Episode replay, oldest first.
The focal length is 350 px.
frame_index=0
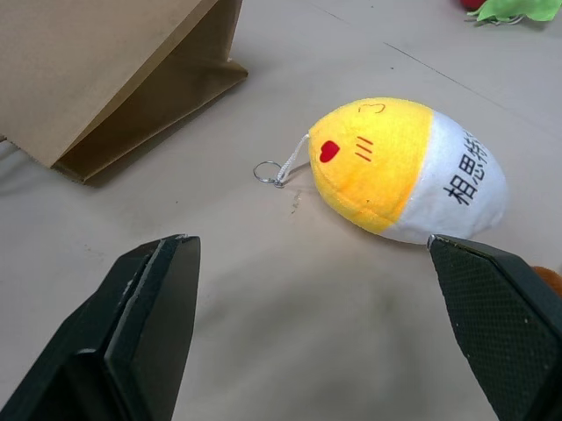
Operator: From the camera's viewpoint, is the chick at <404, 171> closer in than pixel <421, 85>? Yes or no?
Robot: yes
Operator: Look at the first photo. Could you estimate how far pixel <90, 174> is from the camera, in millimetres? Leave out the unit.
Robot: 177
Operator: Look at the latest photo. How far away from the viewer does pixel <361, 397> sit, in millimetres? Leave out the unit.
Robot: 116
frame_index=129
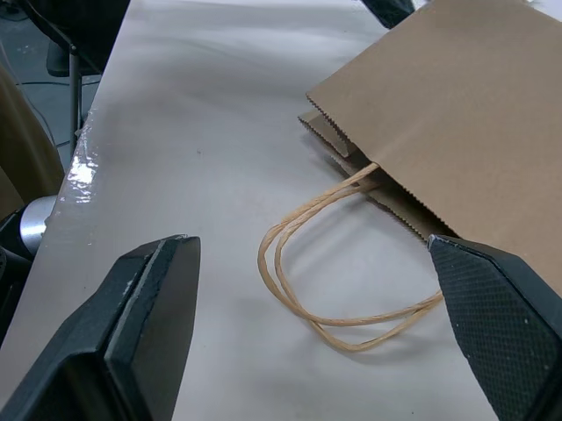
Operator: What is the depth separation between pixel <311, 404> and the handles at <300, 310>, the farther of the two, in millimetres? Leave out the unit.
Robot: 22
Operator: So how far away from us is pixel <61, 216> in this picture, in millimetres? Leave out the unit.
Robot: 195
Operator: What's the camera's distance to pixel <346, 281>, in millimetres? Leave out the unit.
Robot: 171
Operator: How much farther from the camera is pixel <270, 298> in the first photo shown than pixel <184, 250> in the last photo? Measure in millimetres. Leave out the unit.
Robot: 68
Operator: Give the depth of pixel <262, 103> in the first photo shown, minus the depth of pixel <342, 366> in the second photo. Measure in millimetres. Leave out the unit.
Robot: 92
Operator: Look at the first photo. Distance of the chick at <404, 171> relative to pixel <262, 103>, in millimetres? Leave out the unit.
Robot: 123
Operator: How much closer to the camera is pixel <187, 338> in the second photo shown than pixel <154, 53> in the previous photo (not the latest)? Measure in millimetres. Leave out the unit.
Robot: 74
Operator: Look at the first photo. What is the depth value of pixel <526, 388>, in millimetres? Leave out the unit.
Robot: 63
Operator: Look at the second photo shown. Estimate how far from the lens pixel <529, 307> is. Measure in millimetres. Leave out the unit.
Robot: 63
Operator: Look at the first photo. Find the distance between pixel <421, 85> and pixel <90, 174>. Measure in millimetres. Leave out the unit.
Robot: 238
